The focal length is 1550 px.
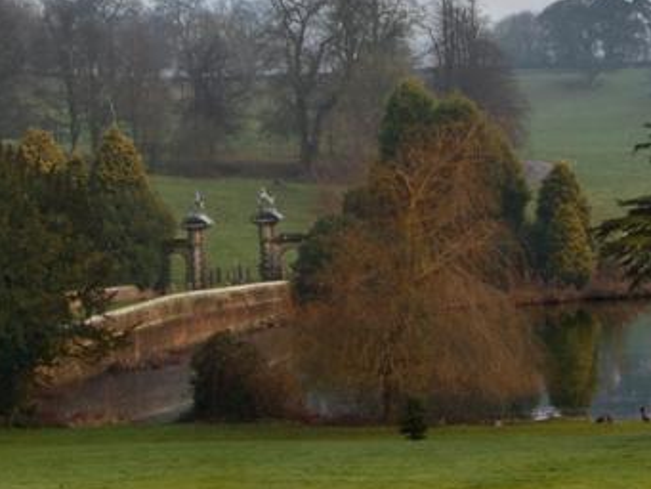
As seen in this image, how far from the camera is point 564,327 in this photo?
47.9m

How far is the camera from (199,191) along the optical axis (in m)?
77.5

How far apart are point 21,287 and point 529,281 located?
29.7 meters

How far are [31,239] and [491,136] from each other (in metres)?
22.2

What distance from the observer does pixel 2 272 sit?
87.9ft

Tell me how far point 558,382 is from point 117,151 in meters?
30.0

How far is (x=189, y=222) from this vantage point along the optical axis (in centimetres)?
5652

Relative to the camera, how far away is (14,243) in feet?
88.2

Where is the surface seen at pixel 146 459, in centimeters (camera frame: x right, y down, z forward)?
(-227, 273, 2020)

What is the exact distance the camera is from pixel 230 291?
52251mm

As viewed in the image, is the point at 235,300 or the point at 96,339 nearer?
the point at 96,339

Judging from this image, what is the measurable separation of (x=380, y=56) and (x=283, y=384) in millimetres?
49714

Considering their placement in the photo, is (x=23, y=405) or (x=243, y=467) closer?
(x=243, y=467)

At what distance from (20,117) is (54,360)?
5286 centimetres

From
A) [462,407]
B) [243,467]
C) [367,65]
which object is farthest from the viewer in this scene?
[367,65]

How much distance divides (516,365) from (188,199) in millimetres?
47935

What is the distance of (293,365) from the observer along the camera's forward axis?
3137 centimetres

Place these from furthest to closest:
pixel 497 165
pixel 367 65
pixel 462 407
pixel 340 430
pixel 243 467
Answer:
pixel 367 65 > pixel 497 165 > pixel 462 407 > pixel 340 430 > pixel 243 467

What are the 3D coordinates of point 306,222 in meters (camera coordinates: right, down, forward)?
(-0.84, -1.01, 70.80)

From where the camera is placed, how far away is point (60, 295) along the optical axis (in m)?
27.8

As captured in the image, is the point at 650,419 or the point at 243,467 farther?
the point at 650,419

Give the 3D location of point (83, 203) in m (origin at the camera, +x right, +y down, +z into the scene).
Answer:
(-4.66, -0.81, 30.35)

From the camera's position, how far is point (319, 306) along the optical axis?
1183 inches
